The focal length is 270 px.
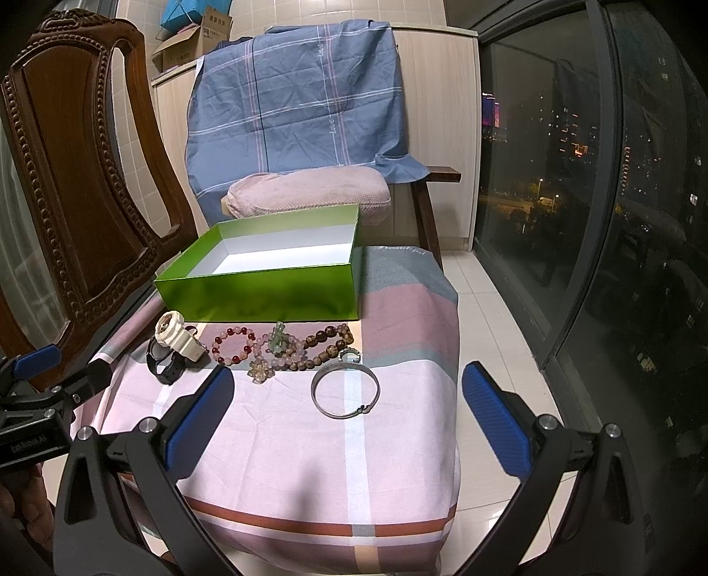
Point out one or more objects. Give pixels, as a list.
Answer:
- carved wooden chair (66,155)

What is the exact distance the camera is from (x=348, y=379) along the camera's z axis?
24.1cm

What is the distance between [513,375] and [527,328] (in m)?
0.20

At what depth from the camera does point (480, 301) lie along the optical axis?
3.210 feet

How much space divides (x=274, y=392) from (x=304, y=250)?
0.28 metres

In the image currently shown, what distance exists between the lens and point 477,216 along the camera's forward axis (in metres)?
1.21

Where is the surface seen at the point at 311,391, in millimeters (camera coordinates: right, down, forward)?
(-35, 93, 232)

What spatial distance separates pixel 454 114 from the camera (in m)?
0.93

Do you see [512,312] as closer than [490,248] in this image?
Yes

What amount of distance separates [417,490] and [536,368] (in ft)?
2.52

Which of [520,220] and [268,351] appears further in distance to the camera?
[520,220]

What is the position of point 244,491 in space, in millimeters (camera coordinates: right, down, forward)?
(-80, 154, 152)

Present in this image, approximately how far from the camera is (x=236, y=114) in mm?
909

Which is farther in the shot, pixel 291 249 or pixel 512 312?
pixel 512 312

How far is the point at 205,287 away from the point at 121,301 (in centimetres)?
14.5

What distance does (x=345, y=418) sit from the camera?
206mm

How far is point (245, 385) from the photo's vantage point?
24.2cm

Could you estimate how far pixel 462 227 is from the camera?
1.24 metres
